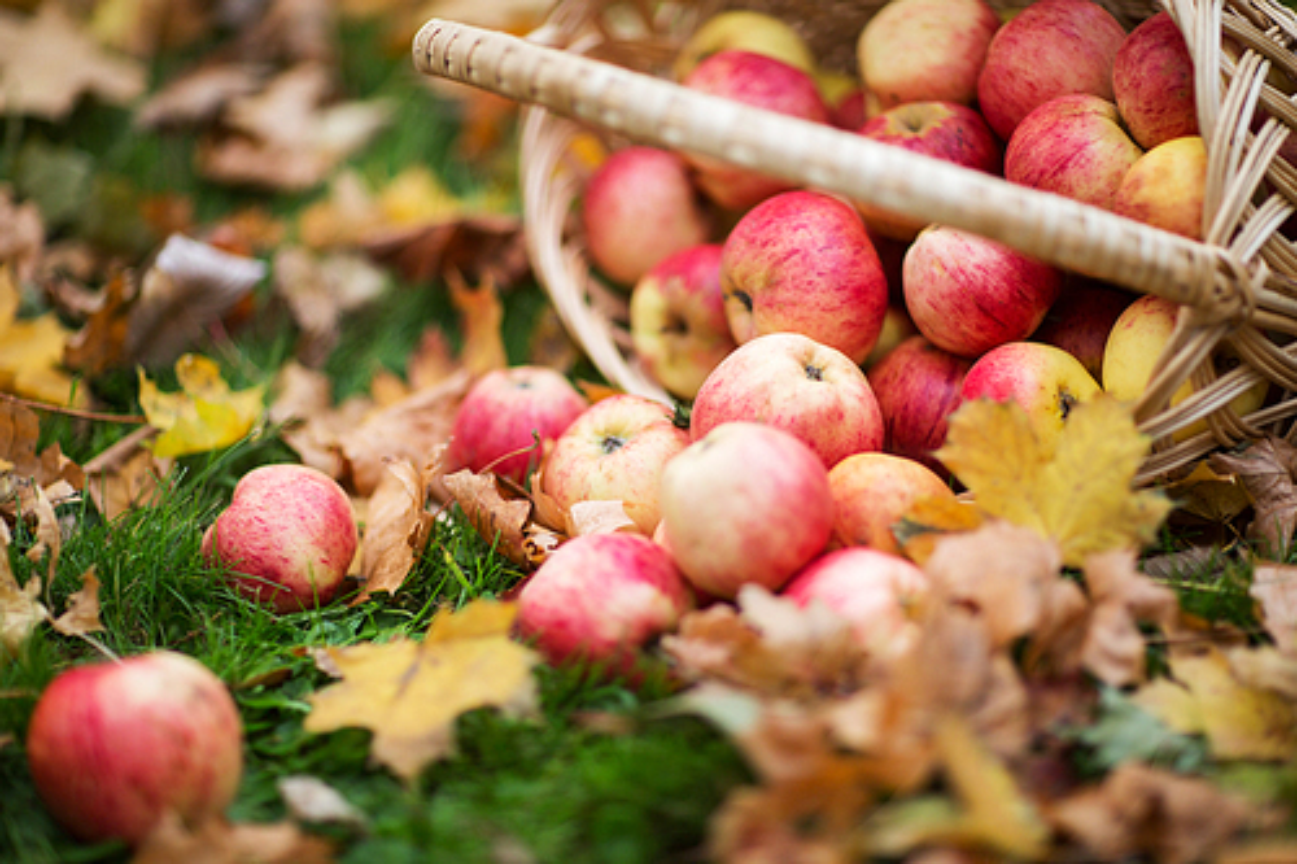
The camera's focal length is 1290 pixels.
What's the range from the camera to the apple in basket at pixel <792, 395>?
51.9 centimetres
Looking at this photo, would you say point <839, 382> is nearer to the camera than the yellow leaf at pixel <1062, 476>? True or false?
False
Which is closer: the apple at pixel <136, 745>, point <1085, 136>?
The apple at pixel <136, 745>
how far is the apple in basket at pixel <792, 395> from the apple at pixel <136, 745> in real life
27.1 centimetres
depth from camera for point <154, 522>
56.5 centimetres
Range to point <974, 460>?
46.1 centimetres
